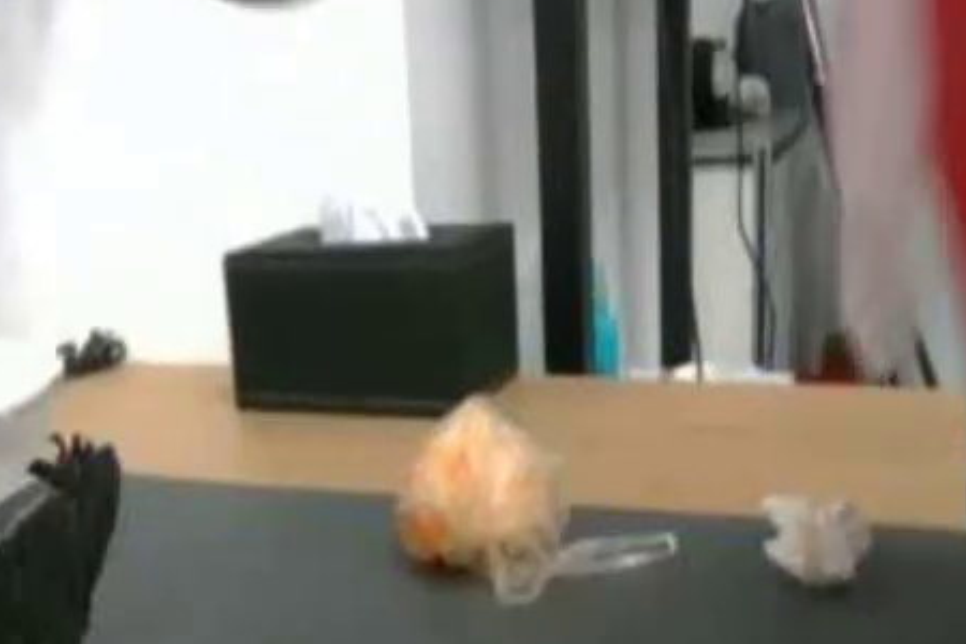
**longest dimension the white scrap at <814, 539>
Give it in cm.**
4.6 cm

